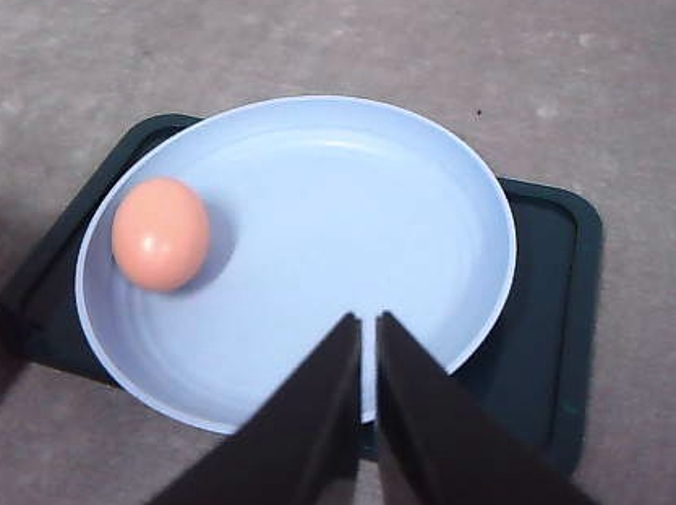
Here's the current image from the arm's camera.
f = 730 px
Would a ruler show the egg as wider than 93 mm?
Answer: no
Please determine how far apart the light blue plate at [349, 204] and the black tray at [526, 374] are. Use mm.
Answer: 121
